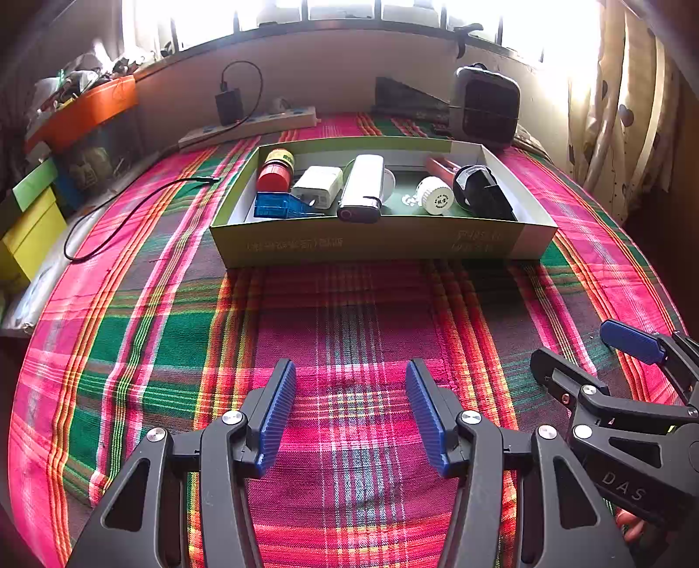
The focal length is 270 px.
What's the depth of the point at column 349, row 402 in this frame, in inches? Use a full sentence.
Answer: In camera coordinates, the point at column 349, row 402 has a depth of 4.6 in.
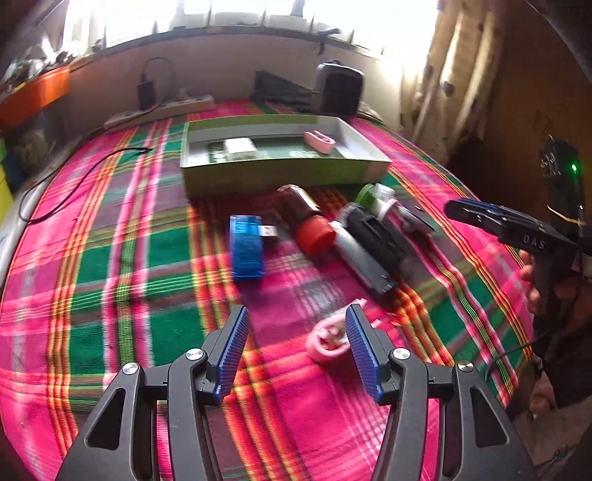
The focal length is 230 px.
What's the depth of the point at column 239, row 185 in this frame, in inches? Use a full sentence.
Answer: In camera coordinates, the point at column 239, row 185 has a depth of 8.3 in.
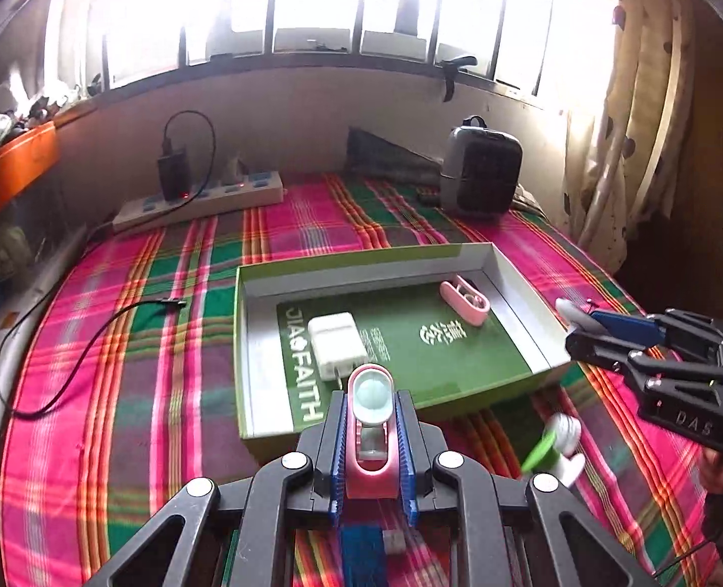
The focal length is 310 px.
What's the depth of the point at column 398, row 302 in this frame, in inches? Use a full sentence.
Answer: In camera coordinates, the point at column 398, row 302 has a depth of 10.6 in.
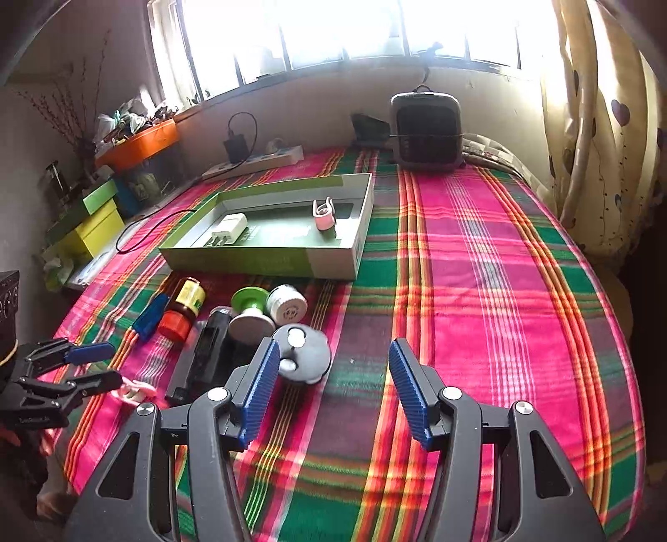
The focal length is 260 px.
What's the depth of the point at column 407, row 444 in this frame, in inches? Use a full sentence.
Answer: In camera coordinates, the point at column 407, row 444 has a depth of 4.6 in.
